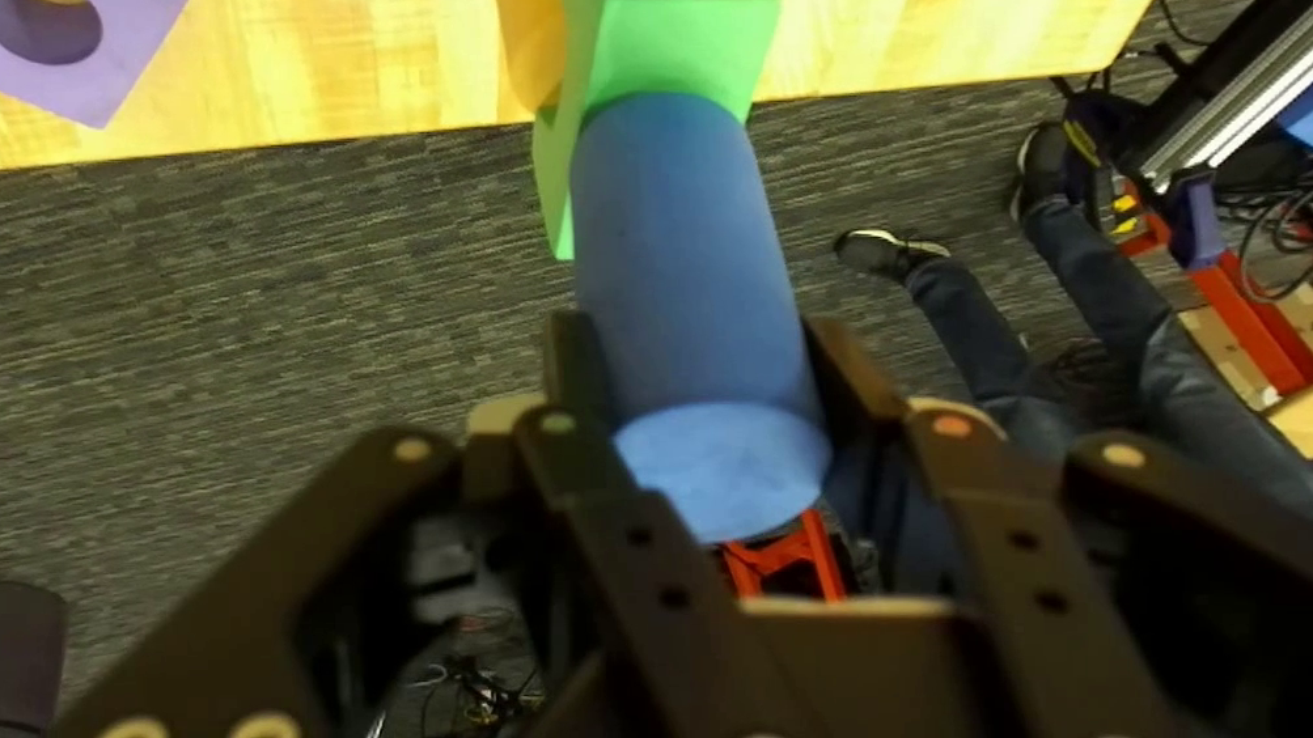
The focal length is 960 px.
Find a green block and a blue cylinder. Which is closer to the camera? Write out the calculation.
Green block: at (670, 8), depth ≈ 18.2 cm
Blue cylinder: at (682, 279), depth ≈ 15.9 cm
Compare the depths: 15.9 < 18.2
Closer to the camera: blue cylinder
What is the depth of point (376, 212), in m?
2.124
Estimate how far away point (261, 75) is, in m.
0.418
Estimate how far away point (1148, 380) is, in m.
1.918
